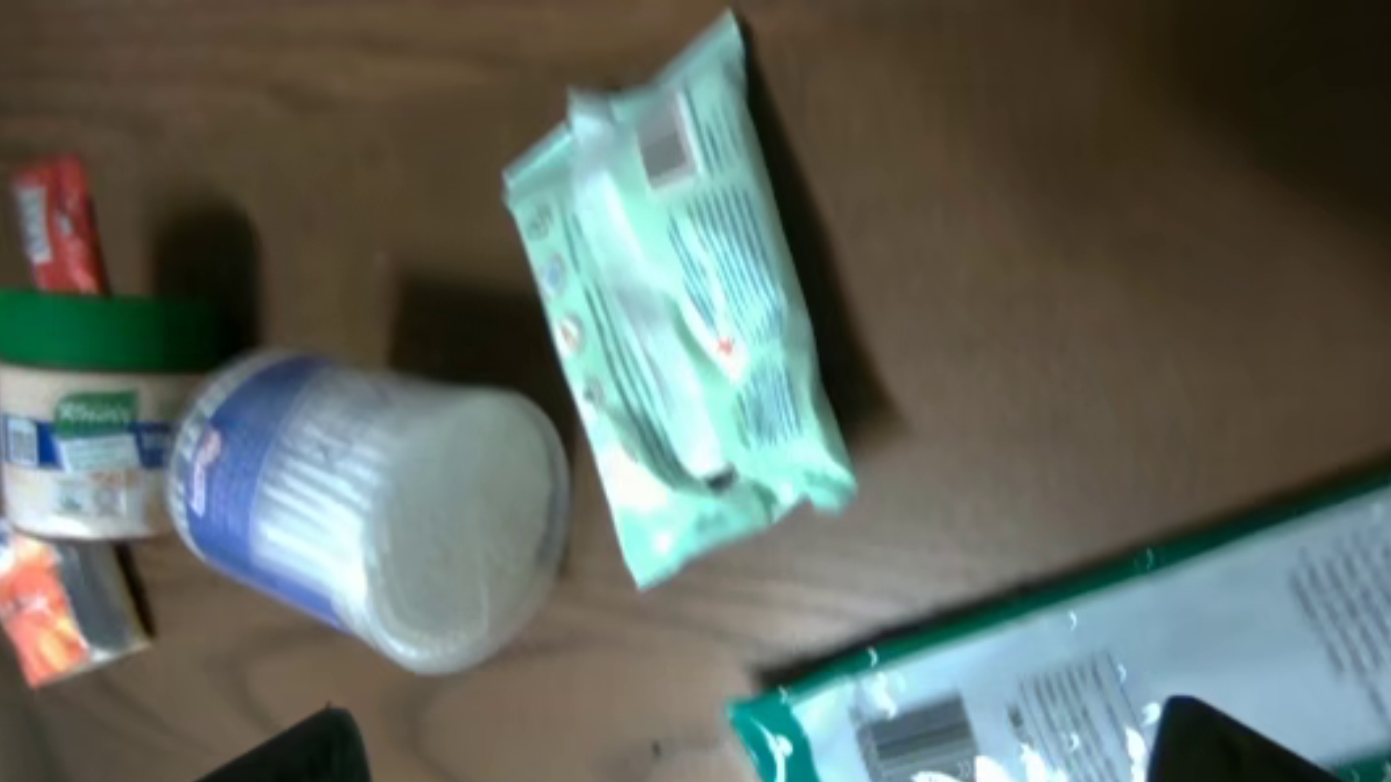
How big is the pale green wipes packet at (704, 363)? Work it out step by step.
Real size ≈ 12.8 cm
Opposite edges: (615, 93), (759, 529)
Apparent size = √((759 − 615)² + (529 − 93)²) = 459 px
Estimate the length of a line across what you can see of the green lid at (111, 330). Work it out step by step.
Real size ≈ 2.4 cm
Opposite edges: (109, 370), (114, 296)
Apparent size = √((114 − 109)² + (370 − 296)²) = 74 px
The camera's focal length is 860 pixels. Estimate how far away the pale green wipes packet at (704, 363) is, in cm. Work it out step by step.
Distance from the camera = focal length × real size / apparent size = 860 × 12.8 / 459 = 24.0 cm
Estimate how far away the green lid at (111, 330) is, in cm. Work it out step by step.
Distance from the camera = focal length × real size / apparent size = 860 × 2.4 / 74 = 27.9 cm
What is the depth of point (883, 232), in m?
0.222
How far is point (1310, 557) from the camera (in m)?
0.187
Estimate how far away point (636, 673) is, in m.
0.272
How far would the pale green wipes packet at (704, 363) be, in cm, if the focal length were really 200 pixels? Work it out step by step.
Distance from the camera = focal length × real size / apparent size = 200 × 12.8 / 459 = 5.6 cm
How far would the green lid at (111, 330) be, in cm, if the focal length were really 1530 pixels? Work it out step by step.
Distance from the camera = focal length × real size / apparent size = 1530 × 2.4 / 74 = 49.6 cm
